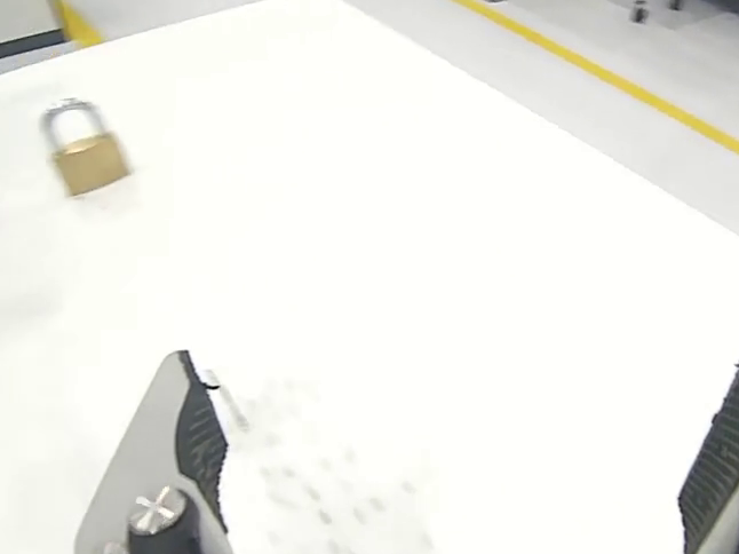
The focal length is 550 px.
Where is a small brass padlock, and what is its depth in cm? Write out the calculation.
Pixel: (92, 160)
Endpoints: (52, 159), (109, 131)
Apparent span = √((109 − 52)² + (159 − 131)²) = 64 px
Actual span ≈ 4.2 cm
Depth = focal length × actual span / apparent span = 550 × 4.2 / 64 = 36.1 cm
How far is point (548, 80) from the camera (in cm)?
204.4
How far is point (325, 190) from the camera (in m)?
0.404
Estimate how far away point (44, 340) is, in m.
0.304
